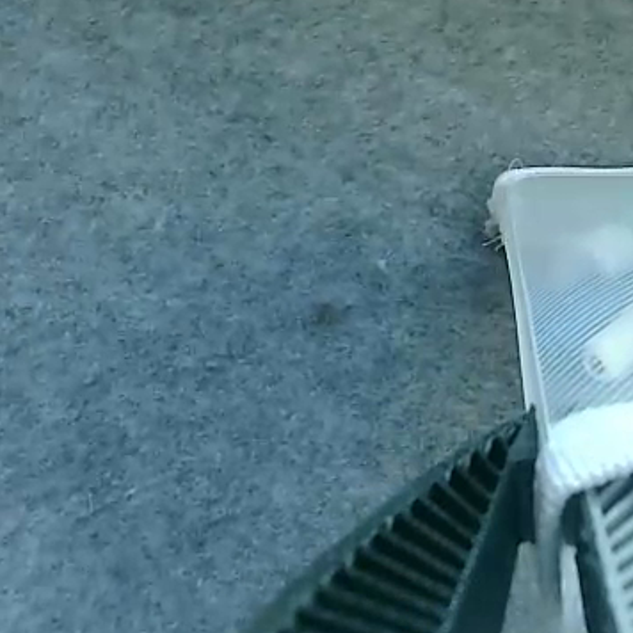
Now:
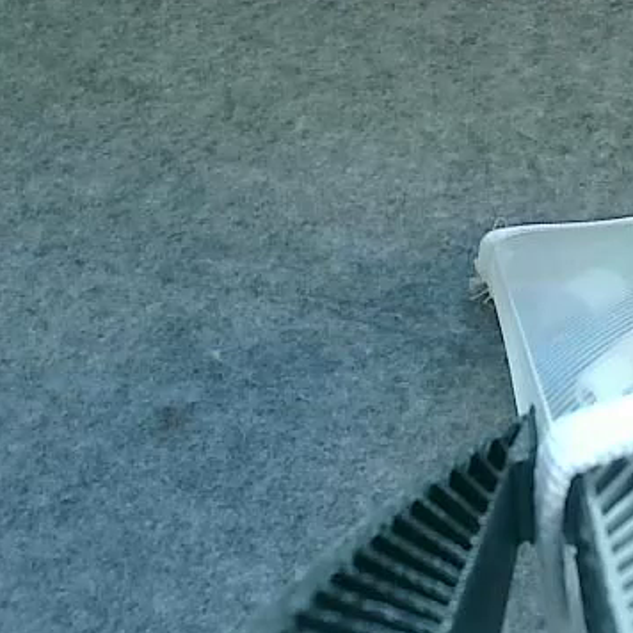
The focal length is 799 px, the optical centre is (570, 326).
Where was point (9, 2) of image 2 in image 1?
out of view
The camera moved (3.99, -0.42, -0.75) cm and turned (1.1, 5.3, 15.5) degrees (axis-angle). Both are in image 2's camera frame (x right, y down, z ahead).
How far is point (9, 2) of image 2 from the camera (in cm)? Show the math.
Match in image 1: out of view, so can't triangulate
Estimated depth: about 38.7 cm
